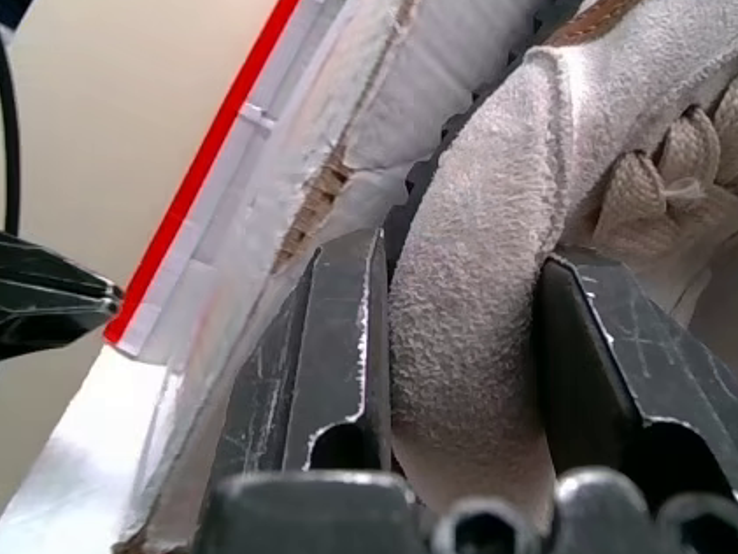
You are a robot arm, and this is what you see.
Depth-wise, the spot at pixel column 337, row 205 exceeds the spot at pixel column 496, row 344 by 0.021m.
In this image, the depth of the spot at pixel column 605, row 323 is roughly 0.071m.
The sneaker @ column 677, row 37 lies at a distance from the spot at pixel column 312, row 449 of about 0.071m.
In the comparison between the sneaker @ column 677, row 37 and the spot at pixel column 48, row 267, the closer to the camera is the sneaker @ column 677, row 37.
